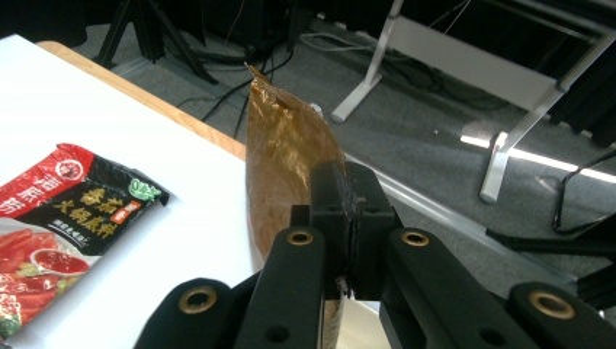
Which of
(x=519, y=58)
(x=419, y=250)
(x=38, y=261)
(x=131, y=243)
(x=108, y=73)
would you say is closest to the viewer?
(x=419, y=250)

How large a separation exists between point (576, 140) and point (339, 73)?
1.391m

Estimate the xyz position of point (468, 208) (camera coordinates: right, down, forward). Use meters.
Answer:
(0.680, 0.147, 1.328)

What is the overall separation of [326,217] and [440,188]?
1.415m

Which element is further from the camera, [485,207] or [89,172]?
[485,207]

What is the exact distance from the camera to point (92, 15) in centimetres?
132.4

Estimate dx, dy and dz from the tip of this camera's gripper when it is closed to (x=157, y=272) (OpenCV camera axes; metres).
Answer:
(-0.170, 0.100, 0.226)

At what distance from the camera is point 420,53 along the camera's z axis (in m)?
1.492

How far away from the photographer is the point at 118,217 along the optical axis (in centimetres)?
34.7

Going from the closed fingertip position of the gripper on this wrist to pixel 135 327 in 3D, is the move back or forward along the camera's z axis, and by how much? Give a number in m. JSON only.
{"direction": "forward", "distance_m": 0.190}

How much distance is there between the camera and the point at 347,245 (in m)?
0.081

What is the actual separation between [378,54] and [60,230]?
1528 millimetres

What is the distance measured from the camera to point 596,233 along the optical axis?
1.040 meters

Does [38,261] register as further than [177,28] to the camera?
No

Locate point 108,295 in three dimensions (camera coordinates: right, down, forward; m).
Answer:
(-0.200, 0.123, 0.316)

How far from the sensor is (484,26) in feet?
4.961

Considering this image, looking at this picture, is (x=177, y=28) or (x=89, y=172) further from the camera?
(x=177, y=28)

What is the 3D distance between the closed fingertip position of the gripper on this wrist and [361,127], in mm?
1455

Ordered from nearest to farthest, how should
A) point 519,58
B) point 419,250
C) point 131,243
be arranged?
point 419,250 < point 131,243 < point 519,58

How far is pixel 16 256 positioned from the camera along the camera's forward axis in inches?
11.49

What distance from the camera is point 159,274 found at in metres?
0.337

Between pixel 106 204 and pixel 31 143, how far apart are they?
6.23 inches

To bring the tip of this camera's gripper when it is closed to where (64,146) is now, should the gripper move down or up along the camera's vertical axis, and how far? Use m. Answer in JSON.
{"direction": "up", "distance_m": 0.040}

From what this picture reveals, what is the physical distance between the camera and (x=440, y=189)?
1.366m

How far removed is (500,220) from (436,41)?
32.61 inches

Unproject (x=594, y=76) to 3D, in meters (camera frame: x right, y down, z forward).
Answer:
(1.468, -0.497, 1.603)

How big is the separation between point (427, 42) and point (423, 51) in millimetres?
47
